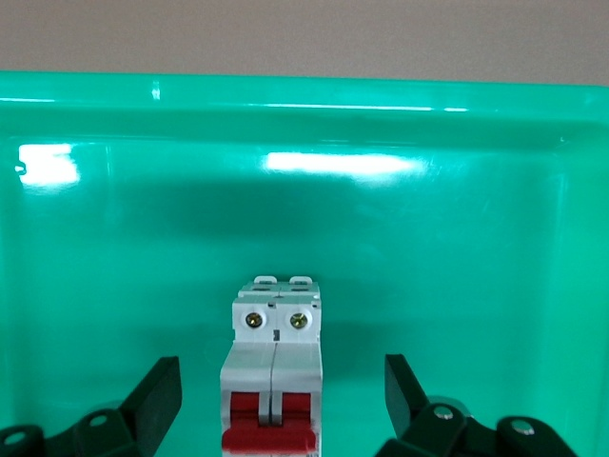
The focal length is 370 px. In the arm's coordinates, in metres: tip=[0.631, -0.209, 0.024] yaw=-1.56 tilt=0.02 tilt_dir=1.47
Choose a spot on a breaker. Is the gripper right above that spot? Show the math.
Breaker: pixel (273, 376)
Going straight down, the gripper lands at: (282, 364)
Offset right in the picture ≈ -0.001 m
Offset up in the picture ≈ 0.013 m (measured parallel to the ground, though from here the point appears below the landing spot)
Picture right, in the arm's axes = (cos(yaw), sin(yaw)) = (cos(-1.56), sin(-1.56)) = (0.011, -1.000)
Picture up, in the arm's axes = (-sin(yaw), cos(yaw)) = (1.000, 0.011)
Move = offset right × picture right + offset up × picture up = -0.001 × (0.011, -1.000) + 0.013 × (1.000, 0.011) = (0.013, 0.001) m
Goal = tip + move = (0.631, -0.209) + (0.013, 0.001) = (0.644, -0.208) m
Distance to move = √(0.013² + 0.001²) = 0.013 m
Lined up (within 0.02 m)? 0.013 < 0.02, so yes
